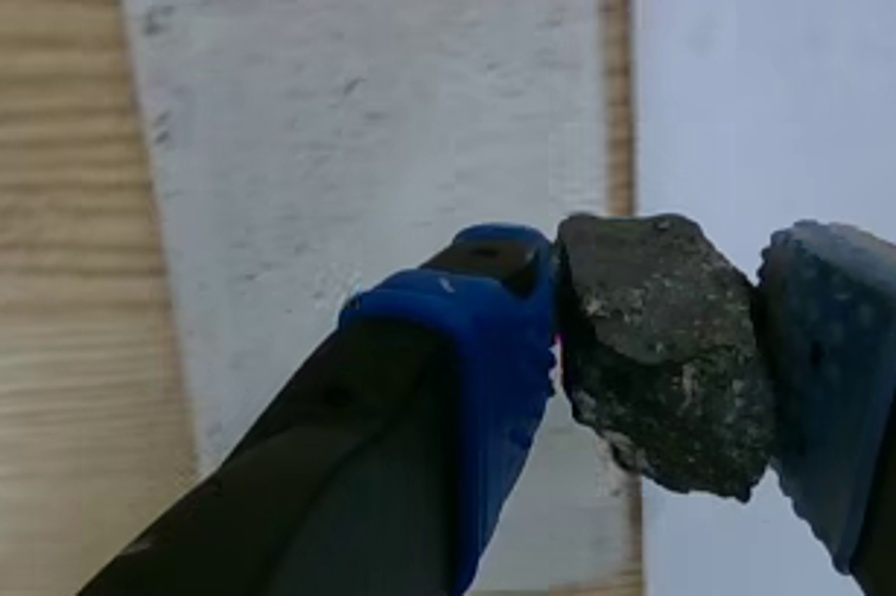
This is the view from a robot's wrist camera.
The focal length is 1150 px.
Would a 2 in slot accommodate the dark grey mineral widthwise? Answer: yes
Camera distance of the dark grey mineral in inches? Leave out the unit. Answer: 5
